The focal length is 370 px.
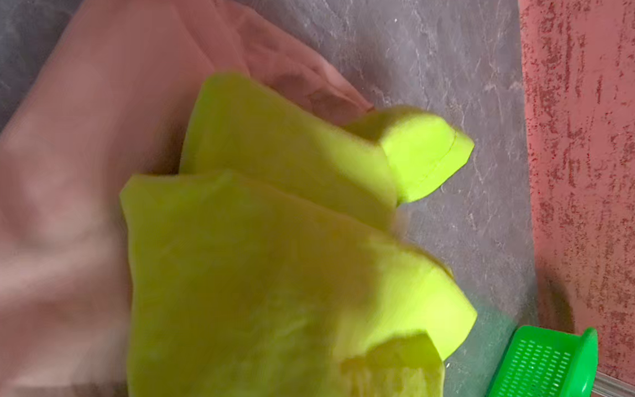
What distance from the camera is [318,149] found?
14.8cm

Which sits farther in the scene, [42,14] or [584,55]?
[584,55]

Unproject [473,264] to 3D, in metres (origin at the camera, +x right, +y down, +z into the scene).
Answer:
(0.196, 0.082, 0.534)

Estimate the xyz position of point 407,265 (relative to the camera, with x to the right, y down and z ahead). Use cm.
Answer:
(3.0, 2.3, 14.1)

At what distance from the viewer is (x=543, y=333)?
2.334 ft

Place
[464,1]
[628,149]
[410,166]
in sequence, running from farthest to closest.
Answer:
1. [628,149]
2. [464,1]
3. [410,166]

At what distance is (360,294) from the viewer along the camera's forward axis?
125 millimetres

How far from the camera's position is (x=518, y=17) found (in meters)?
0.480

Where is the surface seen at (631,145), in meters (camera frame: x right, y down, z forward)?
(0.382, -0.060, 0.555)

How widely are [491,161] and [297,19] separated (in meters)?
0.358

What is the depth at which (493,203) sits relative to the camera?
1.769ft

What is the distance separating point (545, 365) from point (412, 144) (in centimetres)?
62.1

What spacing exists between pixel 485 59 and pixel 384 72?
18.6 centimetres

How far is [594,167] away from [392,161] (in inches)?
20.41

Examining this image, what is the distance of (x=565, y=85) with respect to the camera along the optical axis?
549mm

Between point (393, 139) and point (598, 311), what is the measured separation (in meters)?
0.789

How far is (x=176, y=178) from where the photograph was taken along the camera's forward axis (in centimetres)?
12.1

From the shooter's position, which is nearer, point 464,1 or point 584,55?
point 464,1

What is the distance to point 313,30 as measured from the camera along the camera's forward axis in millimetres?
243

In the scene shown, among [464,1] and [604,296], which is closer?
[464,1]

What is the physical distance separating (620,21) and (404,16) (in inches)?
11.68

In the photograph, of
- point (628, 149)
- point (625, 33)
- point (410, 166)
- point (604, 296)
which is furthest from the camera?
point (604, 296)

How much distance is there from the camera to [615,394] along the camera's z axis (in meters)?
0.906
